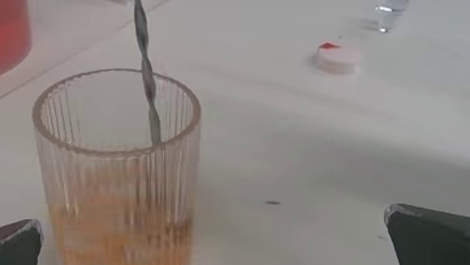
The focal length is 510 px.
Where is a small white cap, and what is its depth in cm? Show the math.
Pixel: (337, 59)
Edge pixels: (315, 55), (360, 62)
Size in pixels = sqrt((360 - 315)^2 + (62 - 55)^2) = 46 px
Actual size: about 3.7 cm
Depth = focal length * actual size / size in pixels = 510 * 3.7 / 46 = 41.0 cm
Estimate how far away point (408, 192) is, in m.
0.305
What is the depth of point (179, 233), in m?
0.240
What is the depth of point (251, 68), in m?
0.431
